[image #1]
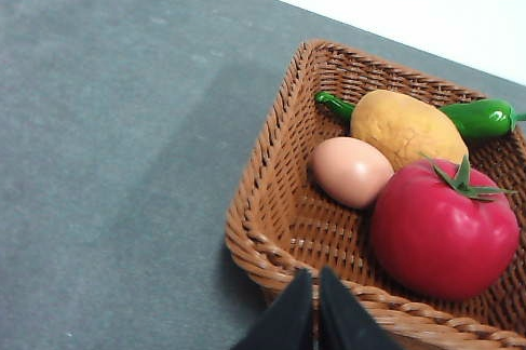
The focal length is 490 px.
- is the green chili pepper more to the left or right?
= right
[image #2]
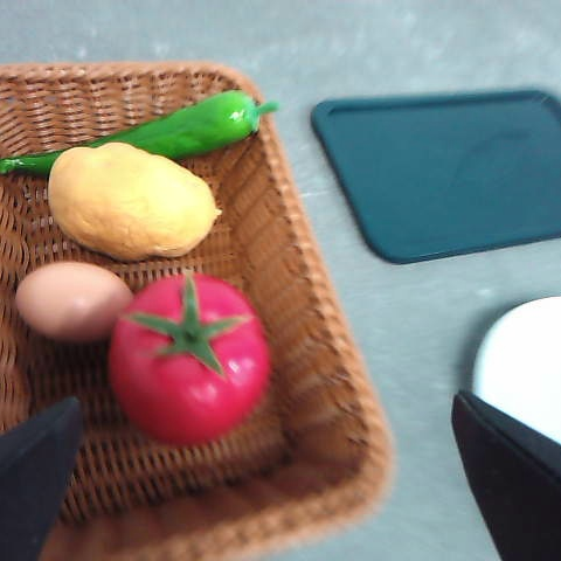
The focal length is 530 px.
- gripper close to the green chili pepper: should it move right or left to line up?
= left
